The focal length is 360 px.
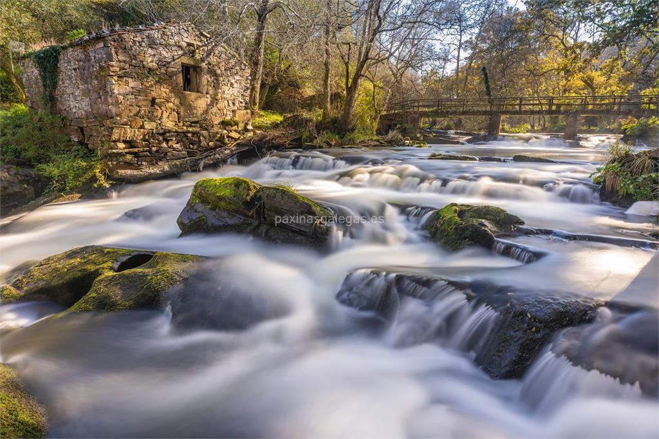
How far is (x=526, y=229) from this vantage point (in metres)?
5.12

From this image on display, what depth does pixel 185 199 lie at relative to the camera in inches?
330

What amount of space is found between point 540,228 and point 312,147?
9.70 metres

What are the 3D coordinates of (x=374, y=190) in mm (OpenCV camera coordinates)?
(1044, -683, 8422)

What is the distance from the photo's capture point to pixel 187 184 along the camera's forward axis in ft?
31.2

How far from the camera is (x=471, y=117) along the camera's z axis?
1200 inches

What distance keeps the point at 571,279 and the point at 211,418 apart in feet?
11.4

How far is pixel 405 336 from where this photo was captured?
11.4 ft

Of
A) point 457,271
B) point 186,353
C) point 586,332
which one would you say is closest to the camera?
point 586,332

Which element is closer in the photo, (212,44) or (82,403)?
(82,403)

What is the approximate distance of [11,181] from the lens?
884cm

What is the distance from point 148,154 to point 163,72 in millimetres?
2275

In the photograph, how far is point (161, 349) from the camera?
10.8ft

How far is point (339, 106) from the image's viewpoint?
1708 centimetres

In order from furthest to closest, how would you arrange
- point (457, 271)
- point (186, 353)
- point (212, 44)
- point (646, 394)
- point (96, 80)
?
point (212, 44) > point (96, 80) > point (457, 271) > point (186, 353) > point (646, 394)

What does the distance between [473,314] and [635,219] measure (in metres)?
4.43

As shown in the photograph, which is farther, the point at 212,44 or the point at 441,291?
the point at 212,44

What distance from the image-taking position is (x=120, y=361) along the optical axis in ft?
10.2

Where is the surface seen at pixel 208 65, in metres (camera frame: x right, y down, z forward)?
(-3.69, -4.70, 11.04)

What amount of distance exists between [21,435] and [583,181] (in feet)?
30.6

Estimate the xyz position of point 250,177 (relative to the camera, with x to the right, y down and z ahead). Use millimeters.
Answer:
(-2326, -1225, 10648)

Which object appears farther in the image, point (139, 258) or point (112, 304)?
point (139, 258)

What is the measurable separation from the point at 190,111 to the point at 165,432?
10098mm
